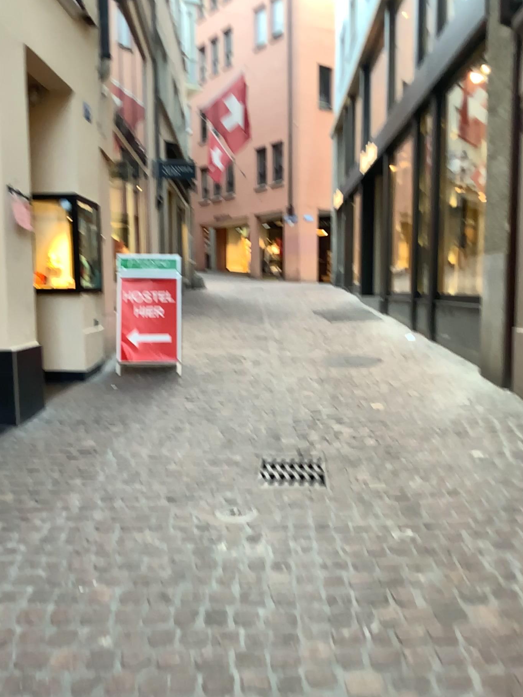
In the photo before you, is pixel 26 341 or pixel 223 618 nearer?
pixel 223 618

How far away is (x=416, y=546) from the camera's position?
2489 mm

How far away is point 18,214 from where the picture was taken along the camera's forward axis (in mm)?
4350

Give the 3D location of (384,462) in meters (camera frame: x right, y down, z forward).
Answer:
(0.69, 0.64, 3.45)

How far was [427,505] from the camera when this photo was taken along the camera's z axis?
2.85 metres

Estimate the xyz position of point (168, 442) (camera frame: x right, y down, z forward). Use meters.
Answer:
(-0.58, 0.59, 3.83)

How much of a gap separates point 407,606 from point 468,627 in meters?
0.20

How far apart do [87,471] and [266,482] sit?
980 millimetres

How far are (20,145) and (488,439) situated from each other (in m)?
3.75

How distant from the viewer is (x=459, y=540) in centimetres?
251

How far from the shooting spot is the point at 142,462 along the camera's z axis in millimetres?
3472

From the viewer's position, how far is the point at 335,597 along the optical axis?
2159mm

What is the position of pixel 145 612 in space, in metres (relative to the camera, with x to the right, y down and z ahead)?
(-0.39, 0.89, 2.07)

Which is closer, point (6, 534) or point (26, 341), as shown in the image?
point (6, 534)

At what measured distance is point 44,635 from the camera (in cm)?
194

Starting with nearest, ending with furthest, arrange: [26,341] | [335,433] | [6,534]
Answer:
[6,534] < [335,433] < [26,341]

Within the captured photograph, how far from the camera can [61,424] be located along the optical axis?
4.13 metres

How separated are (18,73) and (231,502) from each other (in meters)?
3.42

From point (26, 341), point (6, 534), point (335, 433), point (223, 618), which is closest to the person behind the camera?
point (223, 618)

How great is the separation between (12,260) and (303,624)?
3341mm

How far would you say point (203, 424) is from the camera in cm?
420

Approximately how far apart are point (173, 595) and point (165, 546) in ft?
1.19
